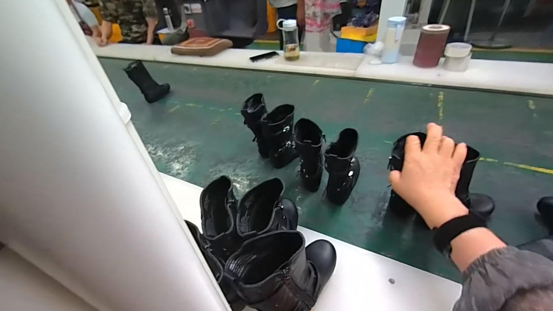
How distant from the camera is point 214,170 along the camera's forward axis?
2.446ft

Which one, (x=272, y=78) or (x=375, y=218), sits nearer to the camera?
(x=375, y=218)

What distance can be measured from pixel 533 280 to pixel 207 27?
95.75 inches

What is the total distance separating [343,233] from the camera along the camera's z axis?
0.53 m

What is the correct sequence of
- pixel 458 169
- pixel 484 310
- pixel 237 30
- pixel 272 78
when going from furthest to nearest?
pixel 237 30, pixel 272 78, pixel 458 169, pixel 484 310

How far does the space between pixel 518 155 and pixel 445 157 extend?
1.561 feet

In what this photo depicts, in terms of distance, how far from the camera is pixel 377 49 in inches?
47.63

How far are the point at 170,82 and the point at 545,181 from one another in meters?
1.54

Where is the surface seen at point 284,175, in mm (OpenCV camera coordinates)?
(22, 58, 697)

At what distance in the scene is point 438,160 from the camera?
0.38m

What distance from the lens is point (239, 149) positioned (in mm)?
809

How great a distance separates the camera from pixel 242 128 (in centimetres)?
89.8

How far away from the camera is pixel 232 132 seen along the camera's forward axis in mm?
893

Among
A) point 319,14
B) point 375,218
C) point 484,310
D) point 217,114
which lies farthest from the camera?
point 319,14

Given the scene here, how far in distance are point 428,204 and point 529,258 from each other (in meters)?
0.11

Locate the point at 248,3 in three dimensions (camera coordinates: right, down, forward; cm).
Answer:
(-22.5, -121.2, 191.7)

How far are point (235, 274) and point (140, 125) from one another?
3.064 feet

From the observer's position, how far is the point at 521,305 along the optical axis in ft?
0.77

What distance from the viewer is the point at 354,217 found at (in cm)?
57.4

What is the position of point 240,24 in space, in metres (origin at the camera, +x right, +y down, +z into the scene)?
(-0.314, -1.153, 2.113)

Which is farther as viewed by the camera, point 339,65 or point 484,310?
point 339,65

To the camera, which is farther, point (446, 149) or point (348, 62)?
point (348, 62)

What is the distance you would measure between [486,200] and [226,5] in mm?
2179
